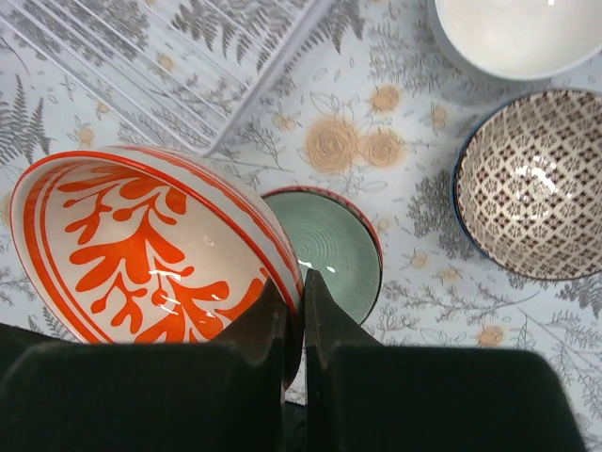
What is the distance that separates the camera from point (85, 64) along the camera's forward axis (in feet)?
1.015

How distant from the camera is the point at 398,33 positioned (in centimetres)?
28.5

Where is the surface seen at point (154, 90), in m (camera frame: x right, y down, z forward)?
(-0.123, -0.117, 0.308)

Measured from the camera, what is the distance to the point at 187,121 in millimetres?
310

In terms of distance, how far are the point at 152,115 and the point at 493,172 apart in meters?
0.277

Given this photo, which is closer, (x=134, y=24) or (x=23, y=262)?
(x=23, y=262)

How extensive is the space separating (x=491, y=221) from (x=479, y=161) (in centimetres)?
4.6

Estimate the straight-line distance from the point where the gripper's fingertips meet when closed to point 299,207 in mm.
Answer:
118

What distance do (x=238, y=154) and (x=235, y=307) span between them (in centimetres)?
17.0

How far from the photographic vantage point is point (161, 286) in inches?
7.00

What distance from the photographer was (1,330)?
14.09 inches

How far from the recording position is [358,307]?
257 mm

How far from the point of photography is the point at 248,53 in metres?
0.297

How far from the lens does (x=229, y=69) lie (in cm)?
30.0

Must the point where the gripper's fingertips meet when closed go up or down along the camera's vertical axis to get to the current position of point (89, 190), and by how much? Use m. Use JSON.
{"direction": "up", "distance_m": 0.035}

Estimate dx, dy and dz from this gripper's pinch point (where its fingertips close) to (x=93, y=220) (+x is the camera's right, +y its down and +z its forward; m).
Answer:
(-0.087, -0.023, 0.006)

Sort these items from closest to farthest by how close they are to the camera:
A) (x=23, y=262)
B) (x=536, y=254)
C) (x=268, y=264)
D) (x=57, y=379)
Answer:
(x=57, y=379) < (x=268, y=264) < (x=23, y=262) < (x=536, y=254)

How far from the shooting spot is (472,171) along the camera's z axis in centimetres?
26.5

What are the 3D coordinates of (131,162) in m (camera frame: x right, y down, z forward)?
(-0.048, -0.019, 0.104)

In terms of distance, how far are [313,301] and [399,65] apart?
0.815 ft

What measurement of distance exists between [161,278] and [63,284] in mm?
40

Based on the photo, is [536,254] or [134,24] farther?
[134,24]

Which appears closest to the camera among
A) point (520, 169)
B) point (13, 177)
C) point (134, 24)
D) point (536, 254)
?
point (536, 254)

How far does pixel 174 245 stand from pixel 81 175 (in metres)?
0.052

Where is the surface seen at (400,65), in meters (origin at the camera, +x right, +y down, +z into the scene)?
(0.078, -0.129, 0.289)

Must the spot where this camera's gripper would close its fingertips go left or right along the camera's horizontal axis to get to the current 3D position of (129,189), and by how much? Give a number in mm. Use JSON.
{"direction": "left", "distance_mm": 70}

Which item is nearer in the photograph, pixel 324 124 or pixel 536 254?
pixel 536 254
